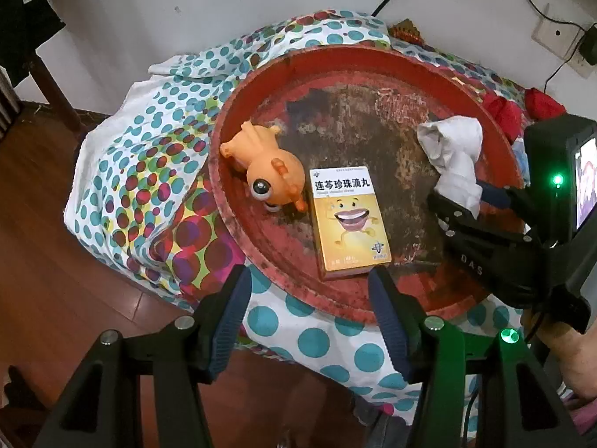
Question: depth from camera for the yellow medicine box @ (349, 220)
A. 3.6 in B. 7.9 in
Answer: B

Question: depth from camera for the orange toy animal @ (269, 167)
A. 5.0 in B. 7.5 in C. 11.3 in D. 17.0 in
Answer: B

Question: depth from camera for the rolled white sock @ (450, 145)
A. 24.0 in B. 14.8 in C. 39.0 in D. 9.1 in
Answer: D

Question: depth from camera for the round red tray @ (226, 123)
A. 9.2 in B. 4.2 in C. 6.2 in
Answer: A

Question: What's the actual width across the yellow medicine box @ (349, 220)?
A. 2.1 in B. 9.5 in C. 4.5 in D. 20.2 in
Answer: A

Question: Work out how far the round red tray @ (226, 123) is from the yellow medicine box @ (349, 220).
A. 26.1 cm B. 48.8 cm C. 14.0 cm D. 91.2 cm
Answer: C

